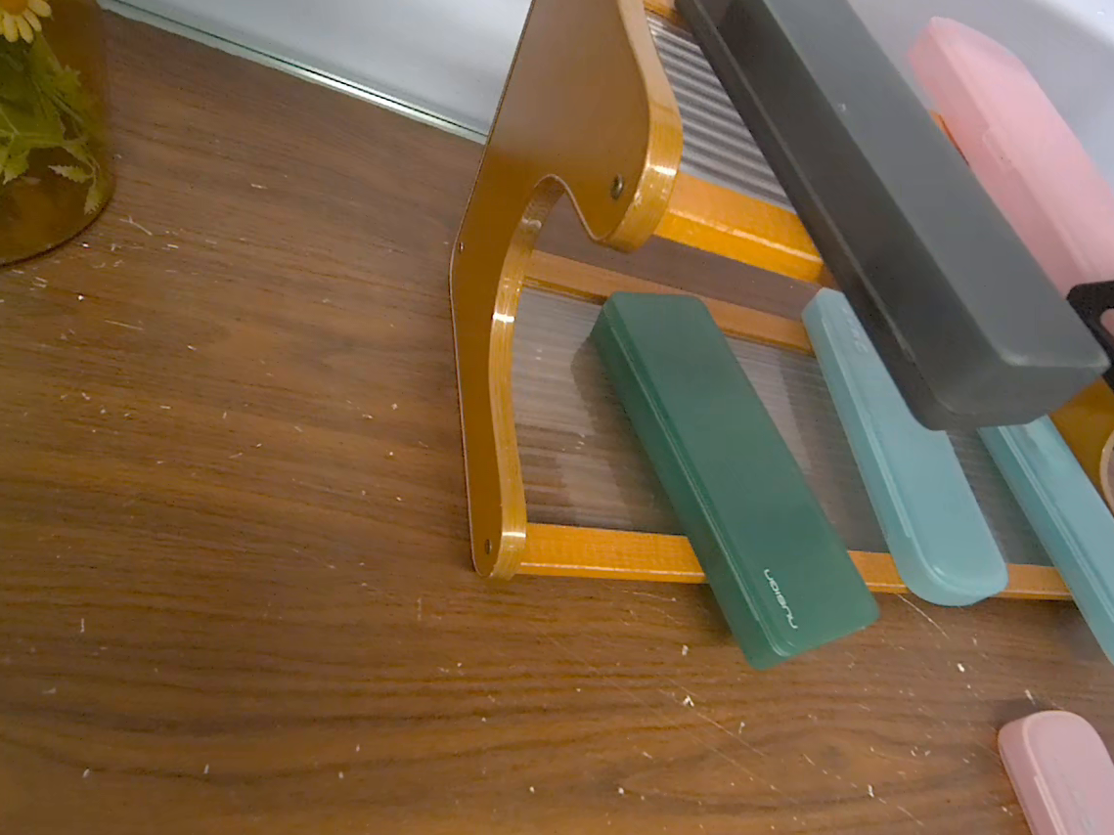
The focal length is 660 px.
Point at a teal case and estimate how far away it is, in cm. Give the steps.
Position in the image: (768, 545)
Endpoints: (632, 293), (819, 645)
Size in the image = sqrt((819 - 632)^2 + (645 - 293)^2) = 399 px
Physical size: about 19.3 cm
Distance from the camera = focal length * physical size / size in the image = 660 * 19.3 / 399 = 31.9 cm
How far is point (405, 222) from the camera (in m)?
0.38
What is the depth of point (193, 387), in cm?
28.0
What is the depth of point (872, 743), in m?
0.34
